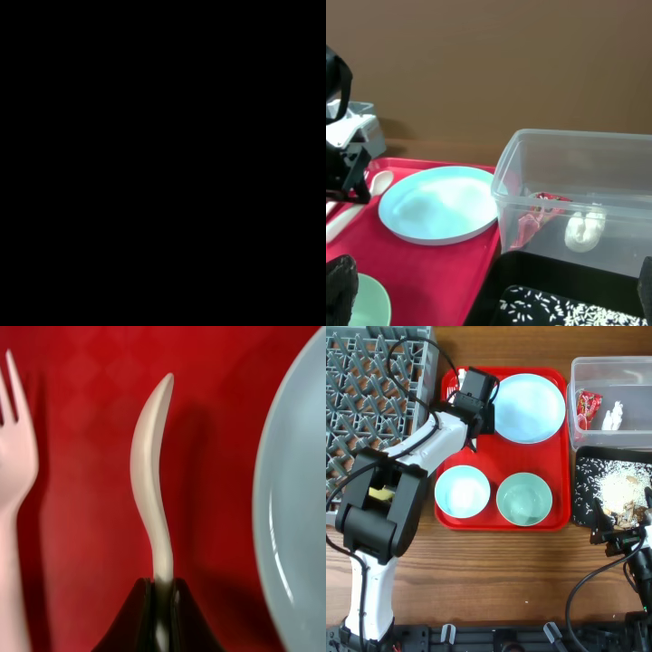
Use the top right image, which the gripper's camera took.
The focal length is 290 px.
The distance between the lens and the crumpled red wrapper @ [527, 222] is 29.0 centimeters.
